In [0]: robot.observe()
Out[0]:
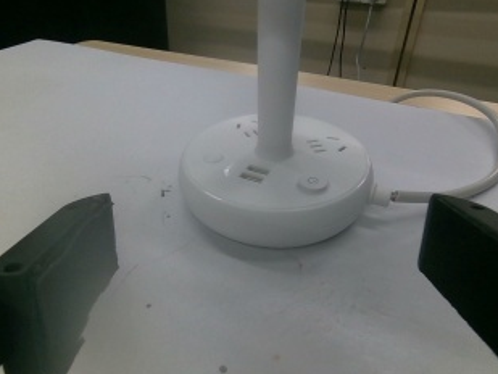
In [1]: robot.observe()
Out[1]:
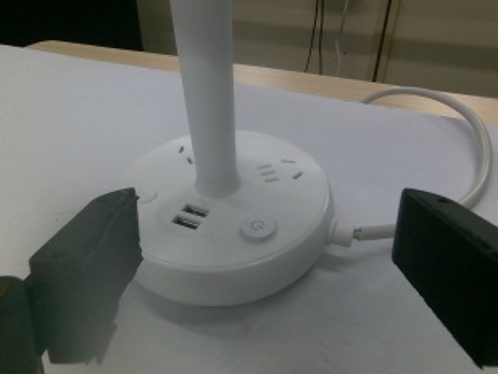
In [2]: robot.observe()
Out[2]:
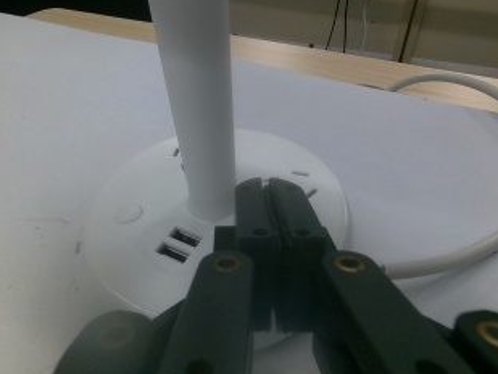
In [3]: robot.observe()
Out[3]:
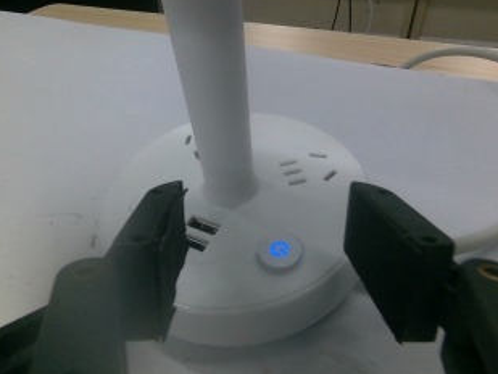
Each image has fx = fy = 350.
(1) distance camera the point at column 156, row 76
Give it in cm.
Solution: 29.0 cm
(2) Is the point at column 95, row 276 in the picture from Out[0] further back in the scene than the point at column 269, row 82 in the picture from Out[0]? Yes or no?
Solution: no
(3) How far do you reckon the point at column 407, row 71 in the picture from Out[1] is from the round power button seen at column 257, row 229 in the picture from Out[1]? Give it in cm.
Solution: 134.1 cm
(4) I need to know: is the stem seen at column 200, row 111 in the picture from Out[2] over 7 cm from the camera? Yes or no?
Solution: yes
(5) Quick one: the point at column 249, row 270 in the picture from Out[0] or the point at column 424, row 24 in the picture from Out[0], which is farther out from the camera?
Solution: the point at column 424, row 24 in the picture from Out[0]
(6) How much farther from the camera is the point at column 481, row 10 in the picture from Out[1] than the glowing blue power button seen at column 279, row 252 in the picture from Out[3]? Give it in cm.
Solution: 97.1 cm
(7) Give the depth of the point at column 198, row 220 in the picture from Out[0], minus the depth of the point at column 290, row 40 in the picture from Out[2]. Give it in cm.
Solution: -119.3 cm
